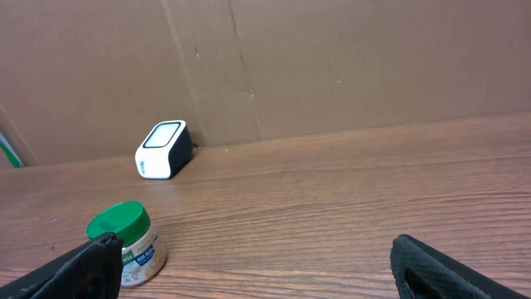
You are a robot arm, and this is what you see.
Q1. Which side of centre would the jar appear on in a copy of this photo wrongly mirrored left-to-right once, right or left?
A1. right

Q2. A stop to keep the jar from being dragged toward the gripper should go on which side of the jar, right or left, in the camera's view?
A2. right

